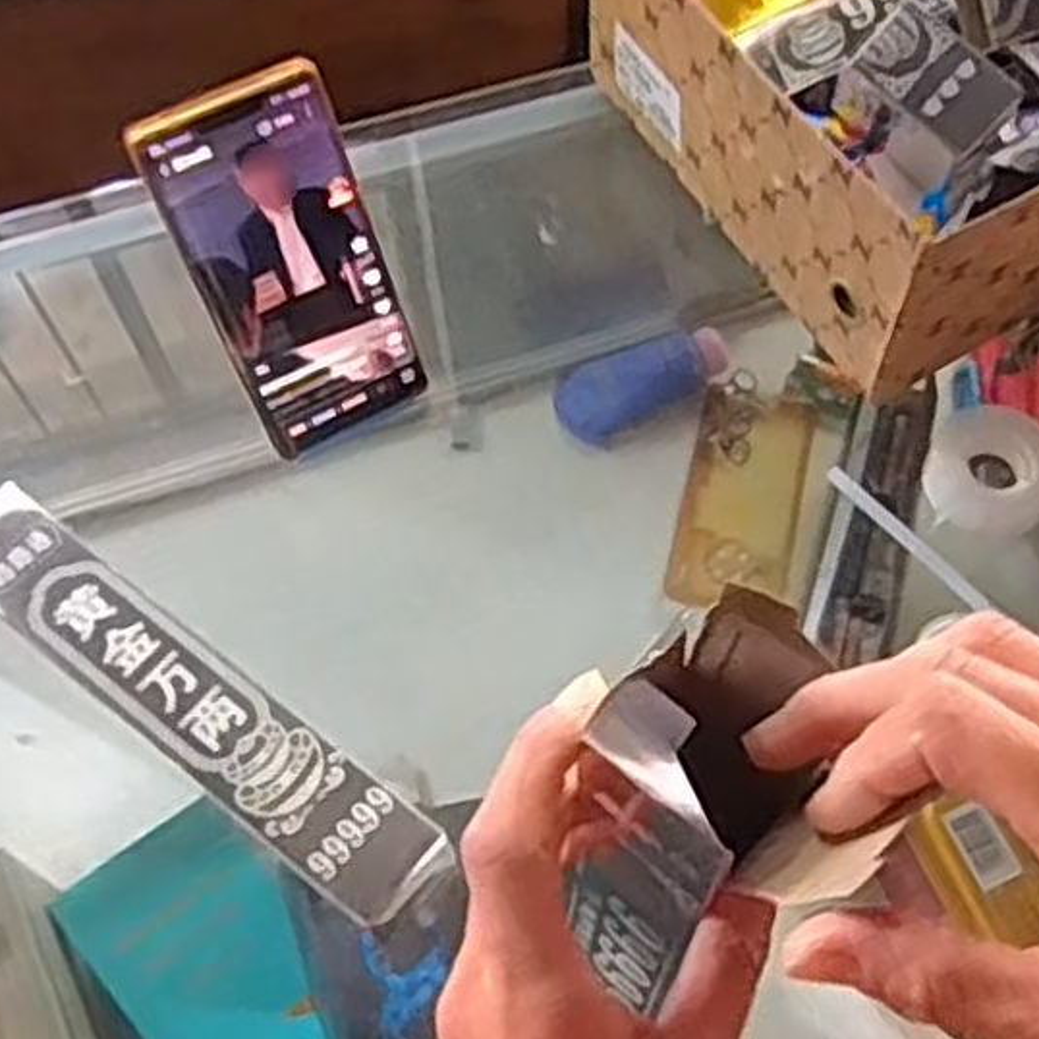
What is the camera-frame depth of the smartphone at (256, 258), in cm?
52.7
